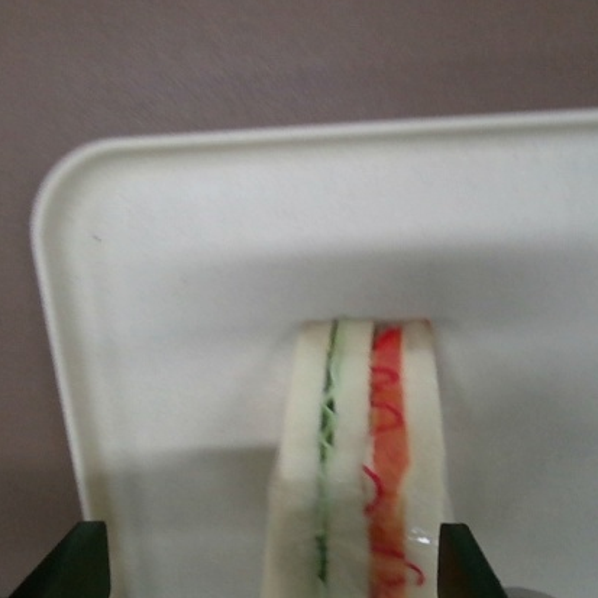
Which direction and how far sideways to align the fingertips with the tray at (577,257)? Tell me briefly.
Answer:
Just about 10.3 centimeters to the right.
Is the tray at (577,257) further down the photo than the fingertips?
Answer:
No.
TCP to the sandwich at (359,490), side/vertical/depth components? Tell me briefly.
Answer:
2.4 centimeters to the right, 1.0 centimeters up and 0.5 centimeters forward in the hand's frame.
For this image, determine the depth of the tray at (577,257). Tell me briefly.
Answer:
Depth: 19.8 centimeters.
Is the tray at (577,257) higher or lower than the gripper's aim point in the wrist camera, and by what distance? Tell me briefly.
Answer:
7.9 centimeters up.
